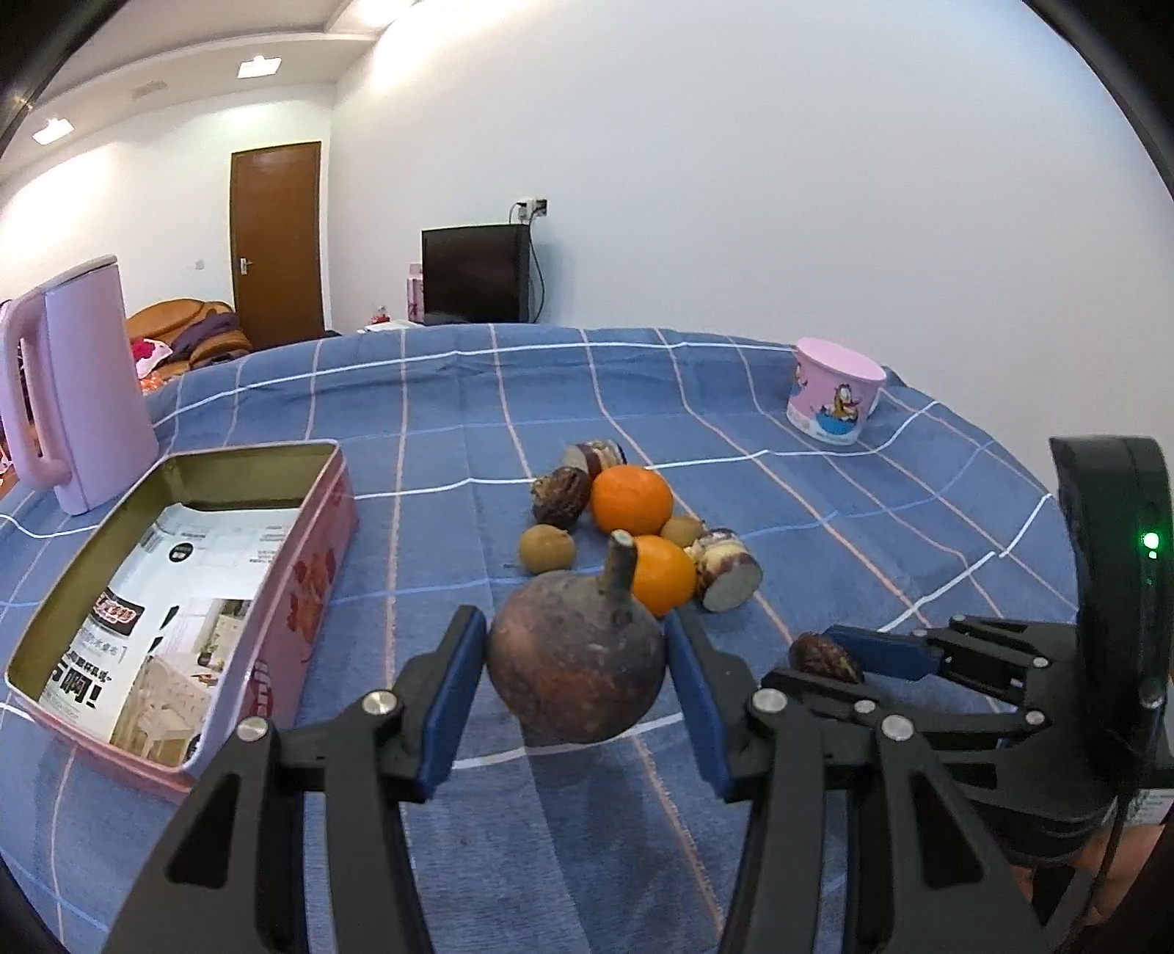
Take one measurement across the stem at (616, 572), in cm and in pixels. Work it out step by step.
Physical span ≈ 1.7 cm
Edges: (611, 597), (625, 532)
Apparent span = sqrt((625 - 611)^2 + (597 - 532)^2) = 66 px
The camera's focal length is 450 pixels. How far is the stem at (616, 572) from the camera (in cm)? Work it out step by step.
Depth = focal length * physical span / apparent span = 450 * 1.7 / 66 = 11.6 cm
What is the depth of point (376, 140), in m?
2.107
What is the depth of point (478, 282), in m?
1.643
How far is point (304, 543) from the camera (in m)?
0.170
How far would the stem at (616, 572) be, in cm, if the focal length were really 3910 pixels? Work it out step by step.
Depth = focal length * physical span / apparent span = 3910 * 1.7 / 66 = 100.7 cm
